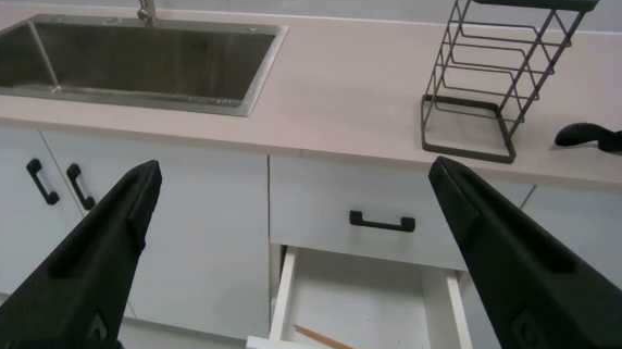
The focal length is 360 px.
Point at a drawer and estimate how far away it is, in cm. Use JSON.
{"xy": [381, 303], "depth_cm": 75.4}
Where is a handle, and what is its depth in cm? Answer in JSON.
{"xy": [408, 222], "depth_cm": 55.2}
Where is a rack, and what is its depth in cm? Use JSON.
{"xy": [493, 69], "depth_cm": 69.3}
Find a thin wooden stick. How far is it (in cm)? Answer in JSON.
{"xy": [311, 334], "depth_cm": 70.8}
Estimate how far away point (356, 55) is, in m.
0.73
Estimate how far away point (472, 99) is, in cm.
59.9
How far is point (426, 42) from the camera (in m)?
0.79
